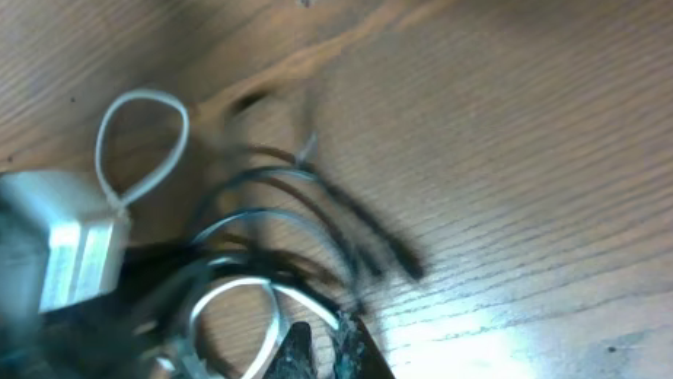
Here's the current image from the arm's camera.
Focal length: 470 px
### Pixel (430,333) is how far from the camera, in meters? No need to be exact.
0.26 m

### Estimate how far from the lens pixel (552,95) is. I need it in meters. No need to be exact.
0.23 m

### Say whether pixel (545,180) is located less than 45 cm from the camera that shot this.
yep

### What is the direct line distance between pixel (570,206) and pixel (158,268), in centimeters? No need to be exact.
21 cm

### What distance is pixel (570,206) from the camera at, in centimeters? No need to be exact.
23 cm

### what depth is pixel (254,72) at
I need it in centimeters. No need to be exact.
28 cm

